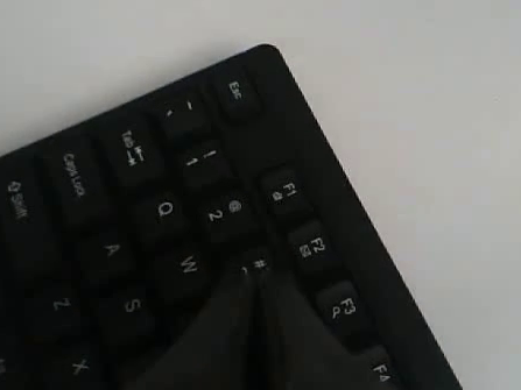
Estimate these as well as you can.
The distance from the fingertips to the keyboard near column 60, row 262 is 8 cm.
